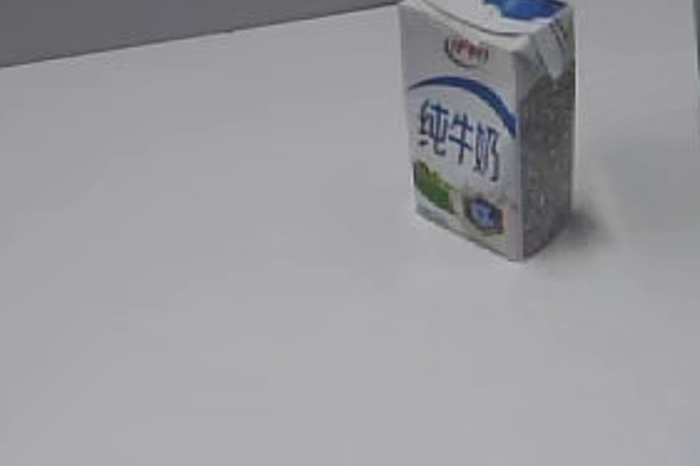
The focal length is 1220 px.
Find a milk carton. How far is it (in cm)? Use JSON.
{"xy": [487, 43], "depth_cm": 45.9}
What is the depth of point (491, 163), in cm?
50.1
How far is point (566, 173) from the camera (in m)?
0.530
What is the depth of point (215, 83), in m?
0.653
